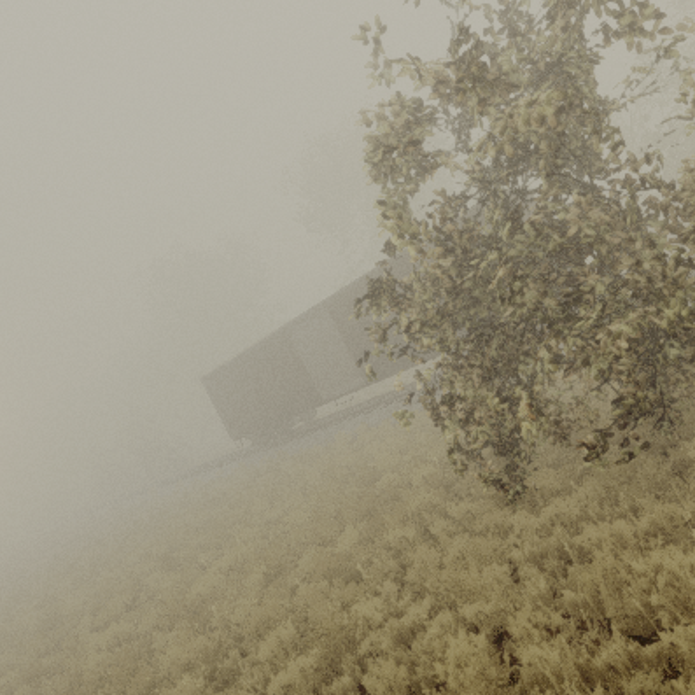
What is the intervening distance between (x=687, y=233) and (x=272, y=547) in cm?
984

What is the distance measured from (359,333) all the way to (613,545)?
51.4ft

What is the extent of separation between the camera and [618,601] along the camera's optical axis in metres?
5.26

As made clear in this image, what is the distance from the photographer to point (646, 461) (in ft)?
23.1

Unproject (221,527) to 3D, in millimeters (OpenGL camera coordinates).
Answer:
(-3768, -5470, -17433)

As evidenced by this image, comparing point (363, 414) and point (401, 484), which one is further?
point (363, 414)

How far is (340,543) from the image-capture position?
10487 mm

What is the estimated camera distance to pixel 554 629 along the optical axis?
5289 mm

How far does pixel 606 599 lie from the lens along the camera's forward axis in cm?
532

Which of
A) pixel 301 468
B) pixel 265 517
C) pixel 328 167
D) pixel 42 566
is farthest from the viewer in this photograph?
pixel 328 167

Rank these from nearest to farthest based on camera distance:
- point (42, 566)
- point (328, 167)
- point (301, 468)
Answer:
point (301, 468) < point (42, 566) < point (328, 167)

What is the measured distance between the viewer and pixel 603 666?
4739mm

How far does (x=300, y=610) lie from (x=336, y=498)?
17.8ft

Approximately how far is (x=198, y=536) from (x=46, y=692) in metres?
5.94

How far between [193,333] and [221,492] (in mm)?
28491

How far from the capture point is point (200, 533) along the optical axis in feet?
59.7

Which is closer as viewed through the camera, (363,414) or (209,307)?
(363,414)

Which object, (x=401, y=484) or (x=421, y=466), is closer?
(x=421, y=466)
